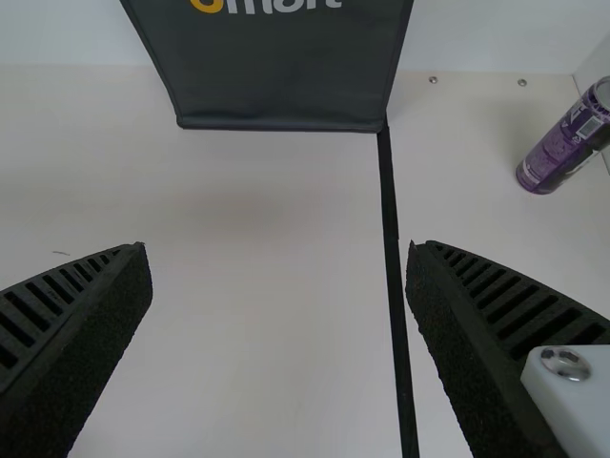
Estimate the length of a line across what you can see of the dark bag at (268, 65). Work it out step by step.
Physical size ≈ 28.6 cm
Edges: (155, 65), (396, 65)
Size in pixels = 396 - 155 = 241 px
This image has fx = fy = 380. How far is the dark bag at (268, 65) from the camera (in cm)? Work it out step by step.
Distance = focal length × physical size / size in pixels = 380 × 28.6 / 241 = 45.1 cm
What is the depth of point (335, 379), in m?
0.398
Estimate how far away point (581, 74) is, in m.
0.565
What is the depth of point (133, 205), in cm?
47.7
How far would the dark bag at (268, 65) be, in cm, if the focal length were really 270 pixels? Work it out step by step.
Distance = focal length × physical size / size in pixels = 270 × 28.6 / 241 = 32.0 cm
